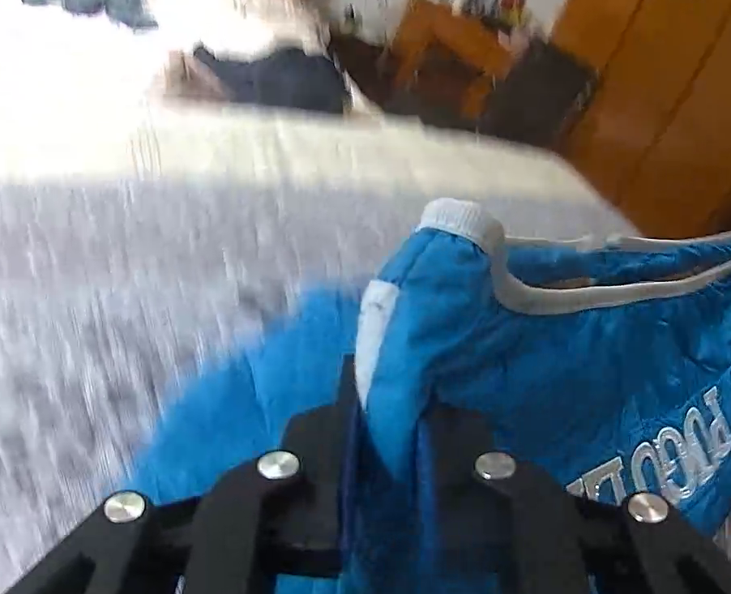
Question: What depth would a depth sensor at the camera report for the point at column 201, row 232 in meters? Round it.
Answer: 0.47

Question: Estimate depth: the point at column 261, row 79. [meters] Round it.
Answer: 0.85

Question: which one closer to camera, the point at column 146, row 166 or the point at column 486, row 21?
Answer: point at column 146, row 166

